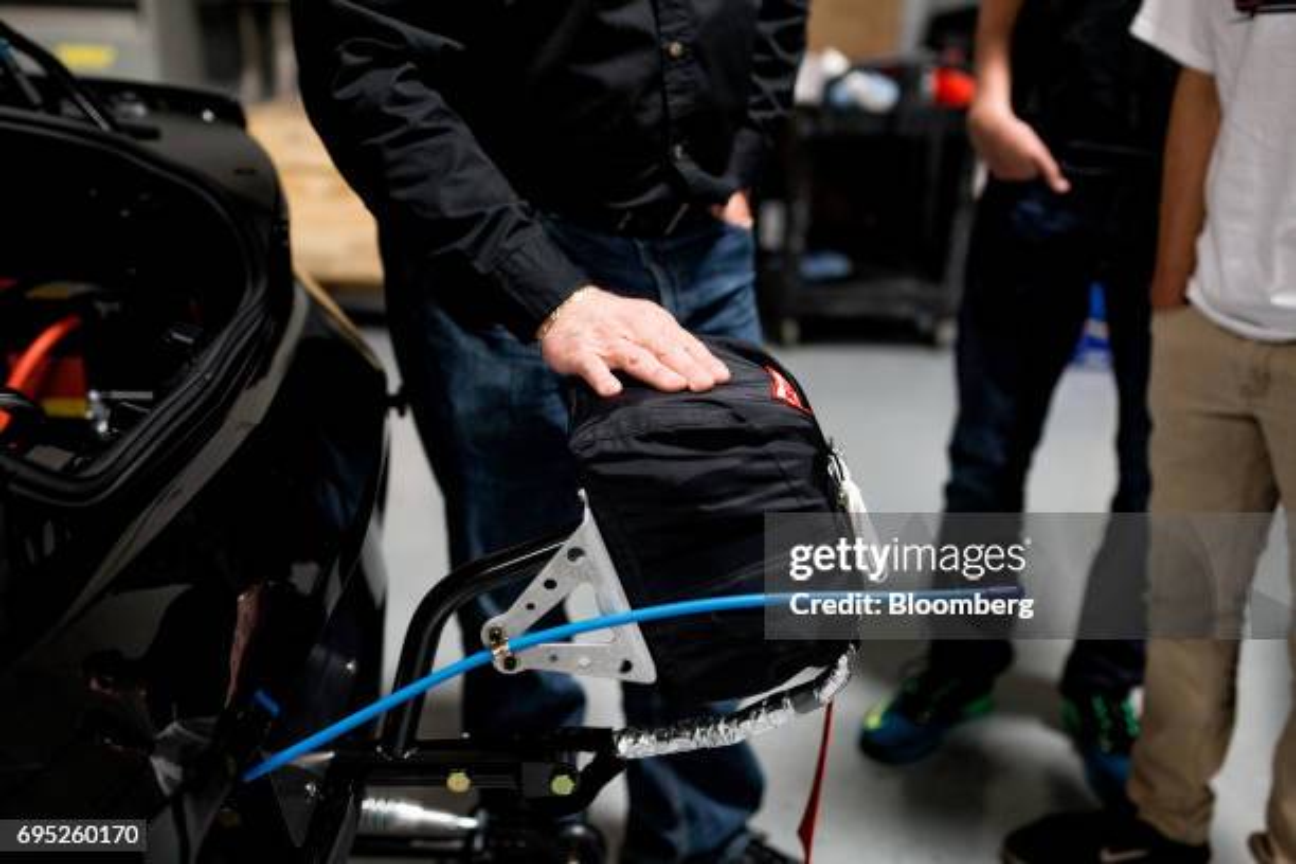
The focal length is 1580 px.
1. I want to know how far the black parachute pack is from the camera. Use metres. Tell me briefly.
Close to 1.23 m.
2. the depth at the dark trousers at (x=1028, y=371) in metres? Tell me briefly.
About 2.04 m from the camera.
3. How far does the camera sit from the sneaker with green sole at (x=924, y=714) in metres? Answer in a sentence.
It's about 2.12 m away.
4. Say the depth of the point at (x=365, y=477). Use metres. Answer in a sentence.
It's 1.54 m away.
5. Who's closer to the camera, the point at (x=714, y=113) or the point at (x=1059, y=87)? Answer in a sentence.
The point at (x=714, y=113) is closer.
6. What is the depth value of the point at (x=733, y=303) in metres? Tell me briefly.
Roughly 1.73 m from the viewpoint.
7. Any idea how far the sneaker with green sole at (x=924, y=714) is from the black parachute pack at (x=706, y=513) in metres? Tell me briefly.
1.00 m
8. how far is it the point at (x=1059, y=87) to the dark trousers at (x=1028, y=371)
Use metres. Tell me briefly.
Roughly 0.36 m in a straight line.
